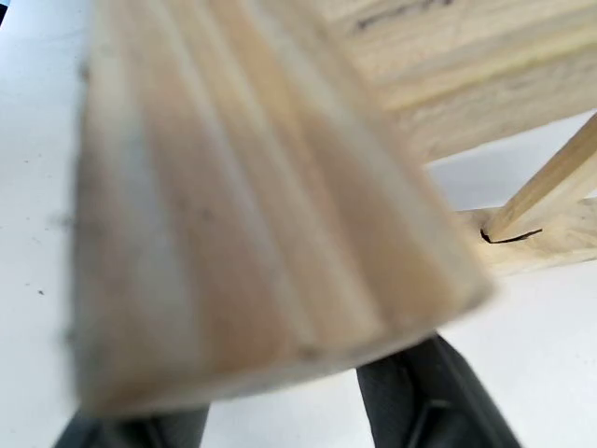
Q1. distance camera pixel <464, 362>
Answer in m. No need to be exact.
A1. 0.06 m

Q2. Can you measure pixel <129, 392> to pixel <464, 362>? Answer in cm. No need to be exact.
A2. 7 cm

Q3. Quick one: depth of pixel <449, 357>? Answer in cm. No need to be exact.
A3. 6 cm

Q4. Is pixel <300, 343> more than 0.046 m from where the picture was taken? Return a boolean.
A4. true

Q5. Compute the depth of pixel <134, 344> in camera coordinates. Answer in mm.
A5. 61 mm

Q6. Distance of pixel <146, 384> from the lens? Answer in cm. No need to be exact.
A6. 6 cm

